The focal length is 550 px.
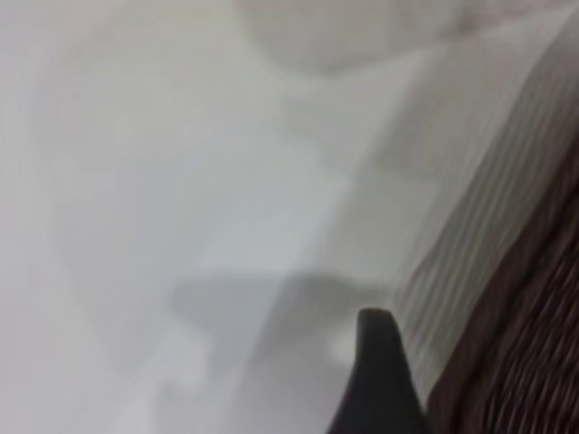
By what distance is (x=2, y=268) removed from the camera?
0.275m

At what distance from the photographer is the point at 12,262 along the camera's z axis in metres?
0.276

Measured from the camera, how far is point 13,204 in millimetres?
279

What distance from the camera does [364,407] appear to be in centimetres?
8.9

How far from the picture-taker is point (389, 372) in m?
0.101
